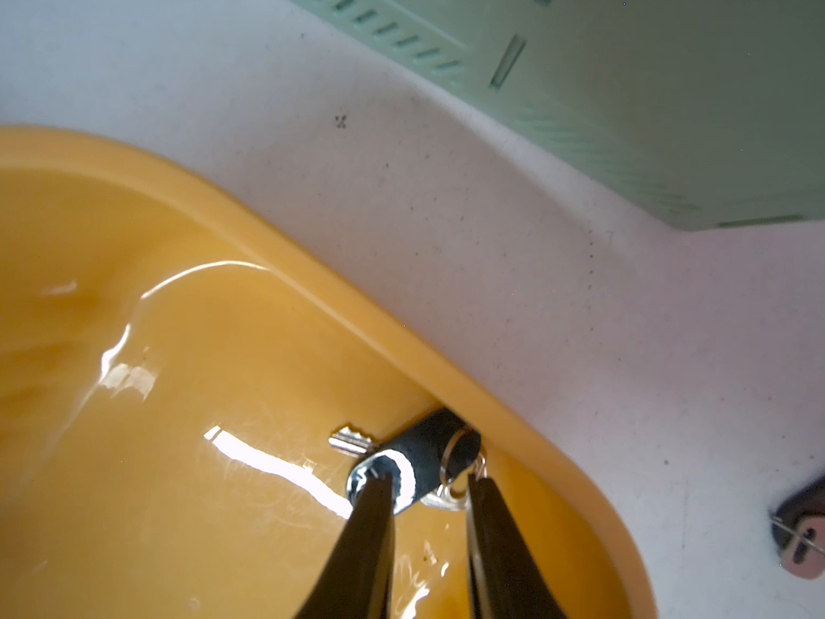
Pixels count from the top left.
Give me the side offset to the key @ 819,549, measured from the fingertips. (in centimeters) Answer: right: 14.8
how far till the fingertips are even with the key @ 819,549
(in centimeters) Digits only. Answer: 2.4
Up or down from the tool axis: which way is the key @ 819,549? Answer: down
